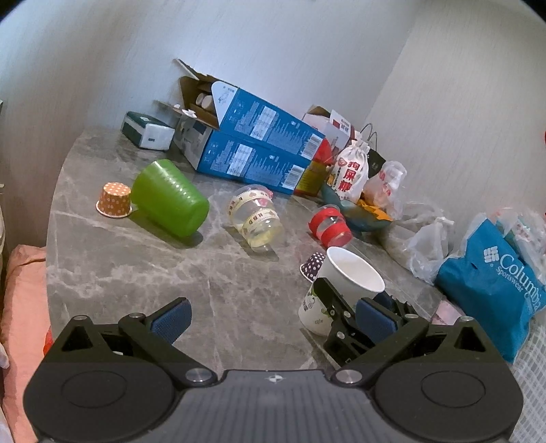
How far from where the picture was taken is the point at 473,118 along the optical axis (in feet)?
2.410

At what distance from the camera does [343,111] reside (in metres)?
1.001

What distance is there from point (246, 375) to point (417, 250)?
0.711 meters

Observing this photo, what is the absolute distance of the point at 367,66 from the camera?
89.7 centimetres

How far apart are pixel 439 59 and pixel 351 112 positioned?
58.9cm

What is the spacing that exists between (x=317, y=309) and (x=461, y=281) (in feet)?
1.908

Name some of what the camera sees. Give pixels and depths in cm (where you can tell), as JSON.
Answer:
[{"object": "small purple dotted cup", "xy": [312, 266]}, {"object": "blue Columbia bag", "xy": [491, 283]}, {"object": "orange dotted paper cup", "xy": [114, 201], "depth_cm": 25.2}, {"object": "grey marble table", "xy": [137, 279], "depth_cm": 20.4}]

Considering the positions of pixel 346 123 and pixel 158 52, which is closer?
pixel 158 52

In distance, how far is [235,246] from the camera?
336 millimetres

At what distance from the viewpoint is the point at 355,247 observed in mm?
585

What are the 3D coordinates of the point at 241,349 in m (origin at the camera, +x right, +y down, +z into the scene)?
(-0.026, 0.089, 0.197)

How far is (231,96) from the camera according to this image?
17.75 inches

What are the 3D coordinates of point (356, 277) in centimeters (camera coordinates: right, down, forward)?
(8.4, 3.5, 24.4)

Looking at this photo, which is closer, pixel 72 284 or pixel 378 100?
pixel 72 284

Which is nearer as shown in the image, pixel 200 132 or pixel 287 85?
pixel 200 132

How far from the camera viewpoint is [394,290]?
18.59 inches

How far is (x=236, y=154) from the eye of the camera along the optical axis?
1.821ft

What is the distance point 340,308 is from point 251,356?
0.084 metres
